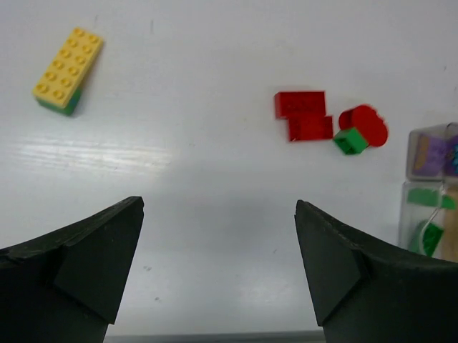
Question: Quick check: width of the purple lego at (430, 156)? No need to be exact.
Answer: From the image, the width of the purple lego at (430, 156) is estimated at 4 cm.

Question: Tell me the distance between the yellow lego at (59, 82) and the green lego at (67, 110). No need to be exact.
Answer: The straight-line distance between the yellow lego at (59, 82) and the green lego at (67, 110) is 3 cm.

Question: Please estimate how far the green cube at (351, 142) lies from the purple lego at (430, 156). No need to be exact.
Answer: The direct distance between the green cube at (351, 142) and the purple lego at (430, 156) works out to 13 cm.

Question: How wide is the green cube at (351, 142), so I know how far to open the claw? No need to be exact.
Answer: Measured across, the green cube at (351, 142) comes to 3 cm.

